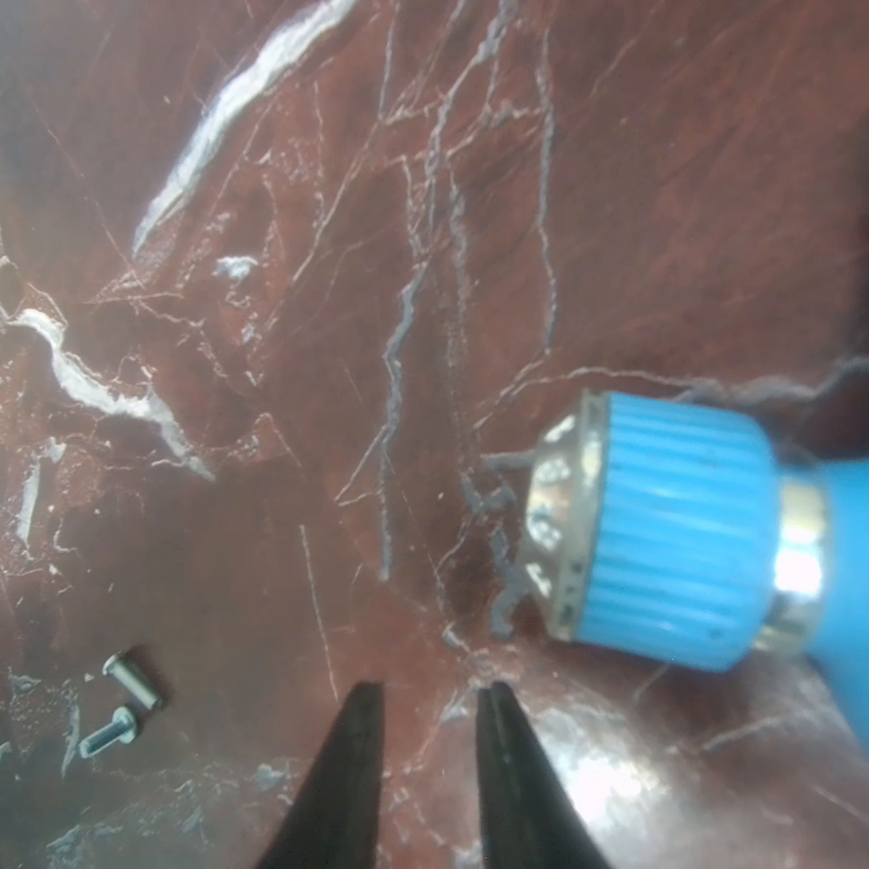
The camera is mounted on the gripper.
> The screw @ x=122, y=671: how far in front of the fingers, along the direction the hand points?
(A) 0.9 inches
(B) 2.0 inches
B
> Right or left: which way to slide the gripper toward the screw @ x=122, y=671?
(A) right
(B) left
B
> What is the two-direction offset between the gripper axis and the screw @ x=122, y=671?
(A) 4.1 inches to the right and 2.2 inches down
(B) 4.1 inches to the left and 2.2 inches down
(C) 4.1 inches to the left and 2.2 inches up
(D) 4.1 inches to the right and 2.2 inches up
B
